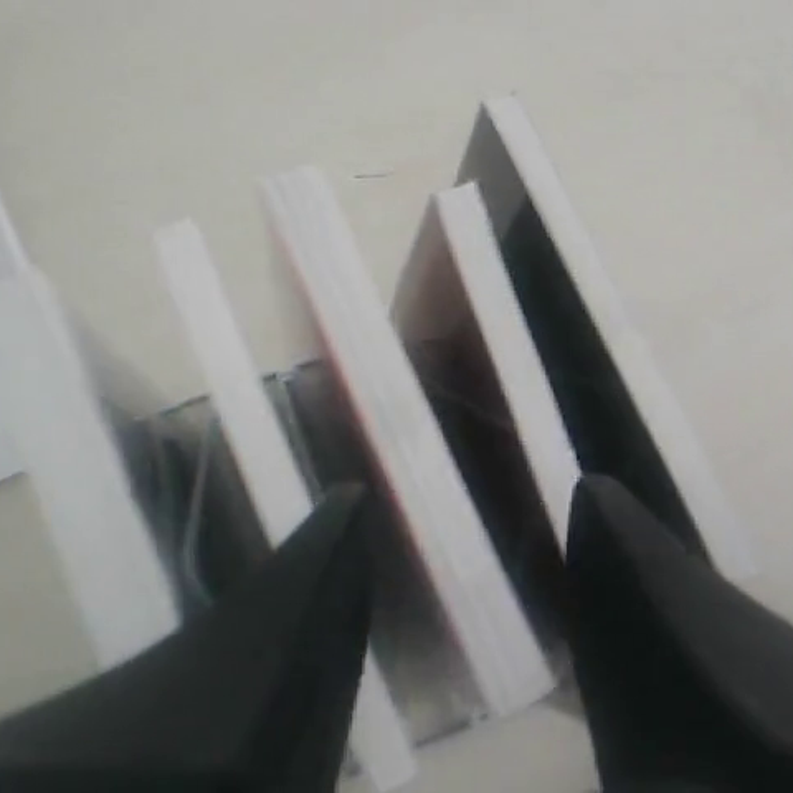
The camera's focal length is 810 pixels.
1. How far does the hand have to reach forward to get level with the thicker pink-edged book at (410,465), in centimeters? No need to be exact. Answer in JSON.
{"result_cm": 7}
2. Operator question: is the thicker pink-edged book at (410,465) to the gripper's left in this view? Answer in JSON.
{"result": true}
